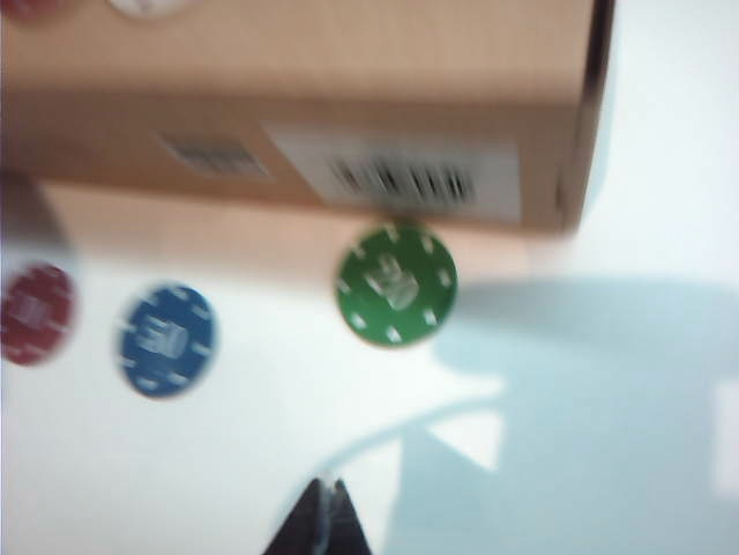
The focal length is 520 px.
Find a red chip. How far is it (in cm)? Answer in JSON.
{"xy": [36, 313], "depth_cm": 19.4}
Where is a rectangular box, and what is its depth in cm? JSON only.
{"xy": [346, 93], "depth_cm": 10.3}
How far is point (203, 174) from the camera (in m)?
0.163
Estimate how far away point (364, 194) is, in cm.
15.1
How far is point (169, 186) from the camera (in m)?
0.182
